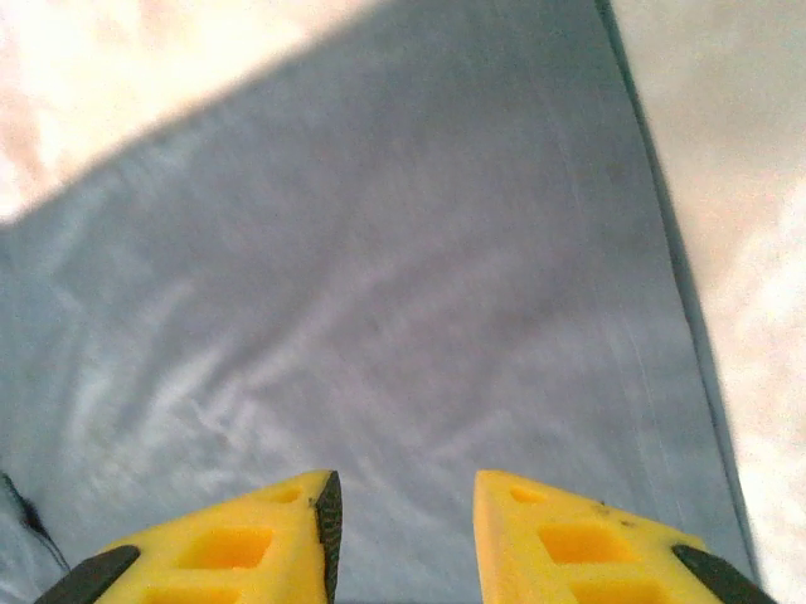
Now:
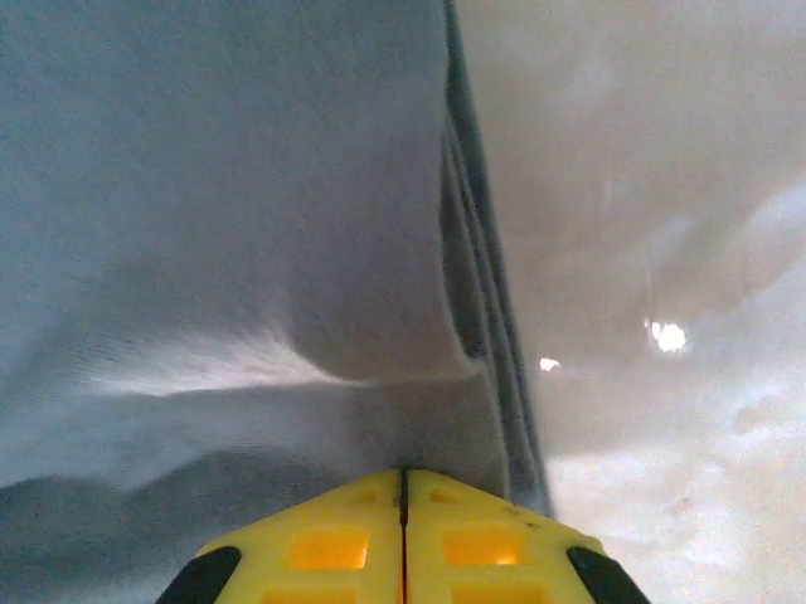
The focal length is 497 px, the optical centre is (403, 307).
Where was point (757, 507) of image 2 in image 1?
out of view
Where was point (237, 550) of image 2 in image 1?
on the gripper
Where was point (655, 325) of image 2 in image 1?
out of view
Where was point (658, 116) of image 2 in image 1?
out of view
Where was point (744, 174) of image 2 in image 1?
out of view
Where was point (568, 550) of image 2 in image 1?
on the gripper
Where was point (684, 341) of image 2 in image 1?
out of view
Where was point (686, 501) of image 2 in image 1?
out of view
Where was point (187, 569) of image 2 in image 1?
on the gripper
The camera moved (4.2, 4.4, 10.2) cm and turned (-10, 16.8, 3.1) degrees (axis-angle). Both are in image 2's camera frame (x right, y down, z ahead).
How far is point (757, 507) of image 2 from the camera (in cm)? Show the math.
In image 1: out of view, so can't triangulate
Estimated depth ≈ 9.7 cm
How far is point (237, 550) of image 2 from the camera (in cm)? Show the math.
In image 1: it moves with the camera, so can't triangulate
Estimated depth ≈ 6.3 cm
